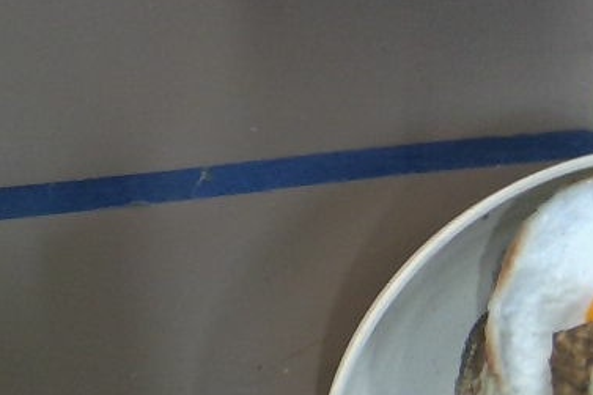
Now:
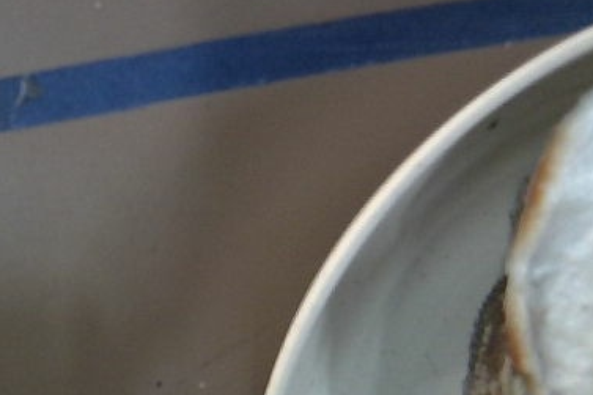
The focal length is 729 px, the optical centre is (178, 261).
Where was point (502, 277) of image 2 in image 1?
[484, 313]
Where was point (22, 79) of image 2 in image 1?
[203, 169]
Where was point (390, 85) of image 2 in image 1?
[423, 187]
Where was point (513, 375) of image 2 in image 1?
[488, 375]
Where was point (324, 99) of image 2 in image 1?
[382, 193]
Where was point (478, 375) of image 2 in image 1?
[466, 376]
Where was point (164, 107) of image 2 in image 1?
[284, 192]
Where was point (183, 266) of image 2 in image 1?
[284, 292]
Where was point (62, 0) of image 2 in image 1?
[232, 125]
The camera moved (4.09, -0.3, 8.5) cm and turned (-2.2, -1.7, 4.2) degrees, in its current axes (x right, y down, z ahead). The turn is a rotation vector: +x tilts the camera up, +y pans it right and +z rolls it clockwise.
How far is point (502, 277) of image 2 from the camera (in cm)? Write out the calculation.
In image 1: (484, 313)
Lens distortion: small
Corrected for the turn = (484, 313) rotated by (2.2, 1.7, -4.2) degrees = (511, 262)
Parallax in y = 262 - 277 = -15 px
Pixels from centre = 262 - 261 = 1 px
Depth = (focal length × move down - pixels from centre × move ahead) / parallax = (729 × (-0.3) - 1 × 8.5) / (-15) = (-218.7 - 8.5) / (-15) = -227.2 / (-15) = 15.1 cm
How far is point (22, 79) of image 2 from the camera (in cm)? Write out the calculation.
In image 1: (203, 169)
Lens distortion: small
Corrected for the turn = (203, 169) rotated by (2.2, 1.7, -4.2) degrees = (217, 138)
Parallax in x = 217 - 22 = 195 px
Pixels from centre = 217 - 178 = 39 px
Depth = (focal length × move right - pixels from centre × move ahead) / parallax = (729 × 4.09 - 39 × 8.5) / 195 = (2981.61 - 331.5) / 195 = 2650.11 / 195 = 13.6 cm
